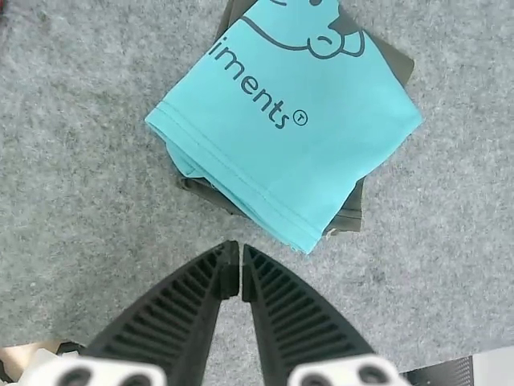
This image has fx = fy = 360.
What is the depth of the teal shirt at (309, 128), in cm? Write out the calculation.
Physical size ≈ 13.9 cm
Edge pixels: (213, 46), (363, 175)
Size in pixels = √((363 - 213)² + (175 - 46)²) = 198 px
Distance from the camera = focal length × physical size / size in pixels = 360 × 13.9 / 198 = 25.3 cm
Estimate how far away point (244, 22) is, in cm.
25.1
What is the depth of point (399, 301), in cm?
35.0
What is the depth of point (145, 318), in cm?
9.4
